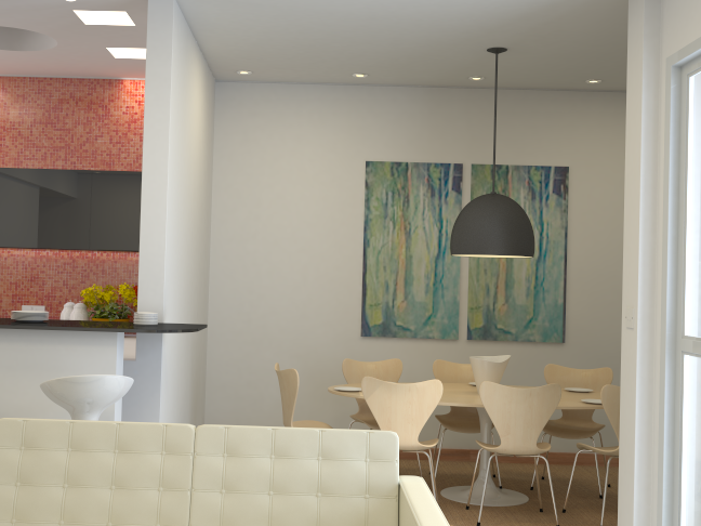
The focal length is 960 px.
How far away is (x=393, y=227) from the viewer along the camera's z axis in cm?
823

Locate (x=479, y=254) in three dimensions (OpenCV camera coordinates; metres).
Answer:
(0.89, -0.06, 6.67)

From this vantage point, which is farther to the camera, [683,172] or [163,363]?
[163,363]

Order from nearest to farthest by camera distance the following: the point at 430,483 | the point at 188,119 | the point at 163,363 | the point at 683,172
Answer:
the point at 683,172
the point at 163,363
the point at 188,119
the point at 430,483

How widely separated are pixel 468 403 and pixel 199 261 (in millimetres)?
2427

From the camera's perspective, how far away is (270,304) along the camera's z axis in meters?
8.20

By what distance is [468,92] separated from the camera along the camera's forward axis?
327 inches

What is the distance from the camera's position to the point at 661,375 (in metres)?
5.05

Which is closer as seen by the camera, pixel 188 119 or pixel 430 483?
pixel 188 119

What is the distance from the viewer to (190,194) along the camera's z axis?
6.79 m

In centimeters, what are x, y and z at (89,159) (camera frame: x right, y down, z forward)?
(-226, -89, 815)

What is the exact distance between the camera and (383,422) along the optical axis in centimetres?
609

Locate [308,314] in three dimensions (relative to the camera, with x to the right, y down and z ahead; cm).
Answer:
(-36, 44, 821)

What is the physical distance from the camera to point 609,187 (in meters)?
8.33

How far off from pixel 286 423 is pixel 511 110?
347 cm

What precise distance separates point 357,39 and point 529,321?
2964mm

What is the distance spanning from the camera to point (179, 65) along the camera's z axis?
19.7 ft

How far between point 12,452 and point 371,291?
4858 millimetres

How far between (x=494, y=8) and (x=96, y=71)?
11.9 feet

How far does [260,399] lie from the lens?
26.8ft

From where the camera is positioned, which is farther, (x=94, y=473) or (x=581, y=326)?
(x=581, y=326)

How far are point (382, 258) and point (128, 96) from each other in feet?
8.53

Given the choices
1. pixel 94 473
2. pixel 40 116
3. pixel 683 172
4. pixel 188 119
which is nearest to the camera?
pixel 94 473
